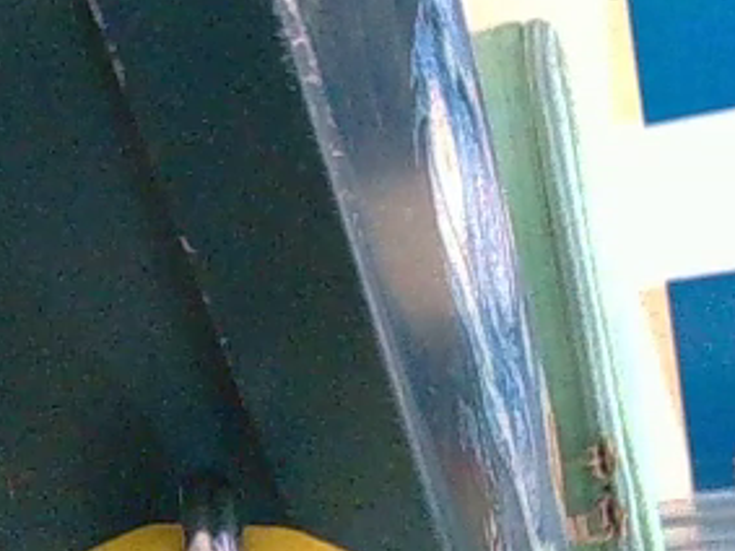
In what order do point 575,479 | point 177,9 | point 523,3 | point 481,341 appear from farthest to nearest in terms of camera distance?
1. point 523,3
2. point 575,479
3. point 481,341
4. point 177,9

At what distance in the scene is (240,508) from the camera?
3.79 inches

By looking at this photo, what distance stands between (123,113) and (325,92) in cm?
1.6

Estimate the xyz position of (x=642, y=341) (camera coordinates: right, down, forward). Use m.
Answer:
(0.175, 0.042, 0.702)

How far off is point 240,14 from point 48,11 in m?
0.02

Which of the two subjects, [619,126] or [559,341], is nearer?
[559,341]

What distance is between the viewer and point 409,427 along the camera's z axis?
0.290 ft

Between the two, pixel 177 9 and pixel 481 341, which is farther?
pixel 481 341

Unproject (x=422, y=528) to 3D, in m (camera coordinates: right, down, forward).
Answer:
(0.004, 0.022, 0.093)

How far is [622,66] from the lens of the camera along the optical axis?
20.99 inches

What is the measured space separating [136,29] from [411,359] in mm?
38

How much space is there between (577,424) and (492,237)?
179mm

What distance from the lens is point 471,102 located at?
177mm

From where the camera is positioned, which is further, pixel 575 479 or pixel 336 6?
pixel 575 479

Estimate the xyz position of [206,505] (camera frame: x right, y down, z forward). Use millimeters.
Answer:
(-14, 20, 90)

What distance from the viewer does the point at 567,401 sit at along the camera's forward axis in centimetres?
33.5

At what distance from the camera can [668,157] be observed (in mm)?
579

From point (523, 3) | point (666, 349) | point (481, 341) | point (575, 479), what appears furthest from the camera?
point (666, 349)

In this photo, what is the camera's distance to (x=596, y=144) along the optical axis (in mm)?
572

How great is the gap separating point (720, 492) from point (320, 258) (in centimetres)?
81.7

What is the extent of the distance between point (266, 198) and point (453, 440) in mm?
39

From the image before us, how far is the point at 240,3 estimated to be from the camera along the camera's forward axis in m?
0.07

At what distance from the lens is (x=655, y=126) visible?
1.849 feet
